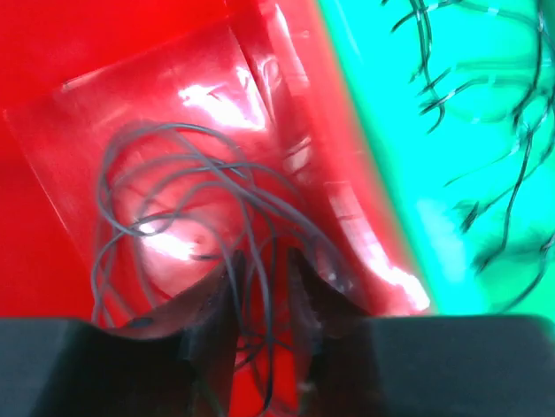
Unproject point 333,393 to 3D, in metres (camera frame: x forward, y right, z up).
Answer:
(0.055, 0.009, -0.030)

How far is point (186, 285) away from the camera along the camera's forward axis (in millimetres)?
150

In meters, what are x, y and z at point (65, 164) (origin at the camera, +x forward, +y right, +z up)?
(0.140, -0.086, 0.018)

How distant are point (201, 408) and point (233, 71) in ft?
0.380

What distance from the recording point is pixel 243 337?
144 millimetres

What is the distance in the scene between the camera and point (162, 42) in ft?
0.445

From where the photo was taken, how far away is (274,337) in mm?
145

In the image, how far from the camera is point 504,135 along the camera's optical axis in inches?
5.75

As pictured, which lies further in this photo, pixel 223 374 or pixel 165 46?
pixel 165 46

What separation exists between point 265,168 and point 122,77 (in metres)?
0.067

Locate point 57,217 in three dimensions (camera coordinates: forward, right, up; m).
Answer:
(0.141, -0.090, -0.004)

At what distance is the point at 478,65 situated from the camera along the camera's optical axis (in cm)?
14.2

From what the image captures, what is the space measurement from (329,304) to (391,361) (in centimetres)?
5.5

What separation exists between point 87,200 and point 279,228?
0.080 metres

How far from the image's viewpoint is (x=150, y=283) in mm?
148

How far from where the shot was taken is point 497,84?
0.470 ft

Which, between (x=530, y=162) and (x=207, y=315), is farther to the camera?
(x=530, y=162)

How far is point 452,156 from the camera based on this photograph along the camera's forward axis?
14.5 cm

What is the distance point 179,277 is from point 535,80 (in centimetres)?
17.0
